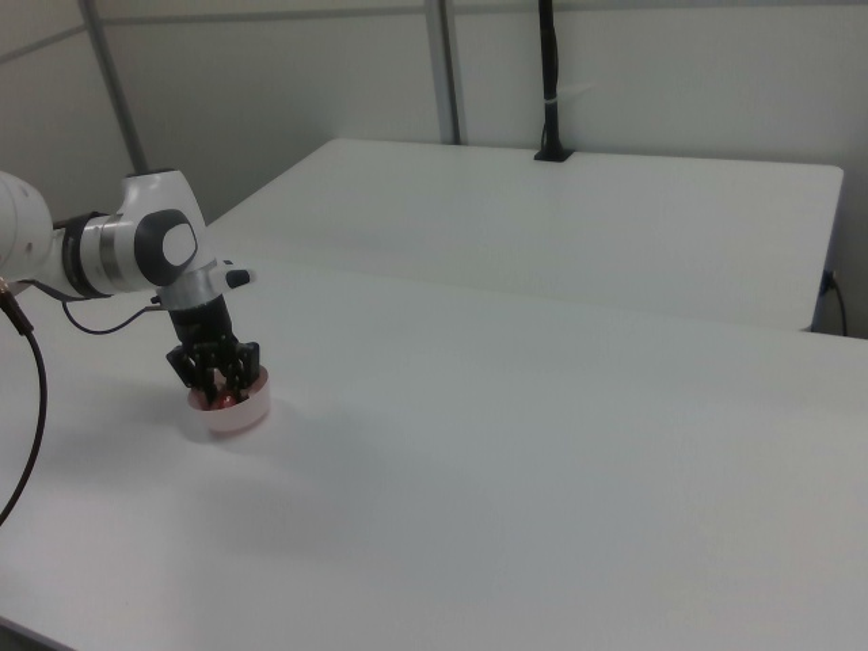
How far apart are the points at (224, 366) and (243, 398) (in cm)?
5.8
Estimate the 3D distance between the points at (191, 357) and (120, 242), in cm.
24.8
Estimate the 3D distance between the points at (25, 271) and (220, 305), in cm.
35.6
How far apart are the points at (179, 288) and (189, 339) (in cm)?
7.9
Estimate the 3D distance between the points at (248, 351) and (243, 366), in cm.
2.4
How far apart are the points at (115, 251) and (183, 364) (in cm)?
26.2
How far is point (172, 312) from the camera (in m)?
1.121
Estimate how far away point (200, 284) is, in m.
1.084
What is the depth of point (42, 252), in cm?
78.6
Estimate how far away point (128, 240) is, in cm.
95.9
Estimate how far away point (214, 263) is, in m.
1.108
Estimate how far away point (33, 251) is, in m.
0.771
